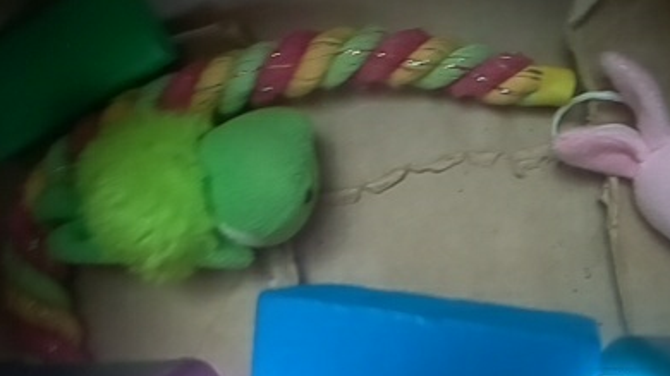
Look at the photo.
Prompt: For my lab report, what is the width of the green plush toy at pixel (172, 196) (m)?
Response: about 0.044 m

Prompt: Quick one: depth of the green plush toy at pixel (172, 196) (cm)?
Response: about 13.9 cm

